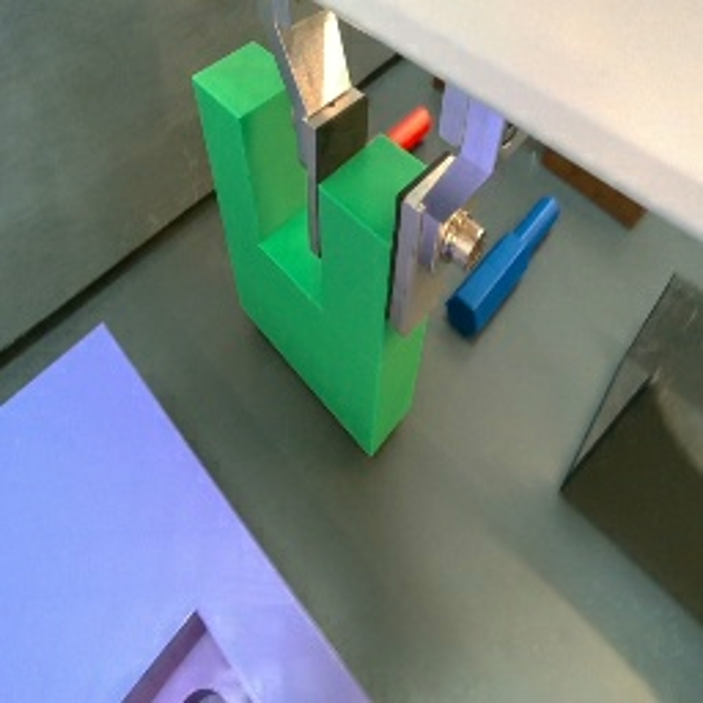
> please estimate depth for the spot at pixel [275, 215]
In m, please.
In this image, the depth of the spot at pixel [275, 215] is roughly 0.189 metres.
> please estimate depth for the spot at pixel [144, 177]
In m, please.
In this image, the depth of the spot at pixel [144, 177] is roughly 0.266 metres.
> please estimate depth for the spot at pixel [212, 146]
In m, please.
In this image, the depth of the spot at pixel [212, 146] is roughly 0.180 metres.
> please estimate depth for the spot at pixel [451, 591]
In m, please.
In this image, the depth of the spot at pixel [451, 591] is roughly 0.187 metres.
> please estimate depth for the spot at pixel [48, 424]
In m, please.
In this image, the depth of the spot at pixel [48, 424] is roughly 0.159 metres.
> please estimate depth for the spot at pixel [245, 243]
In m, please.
In this image, the depth of the spot at pixel [245, 243] is roughly 0.201 metres.
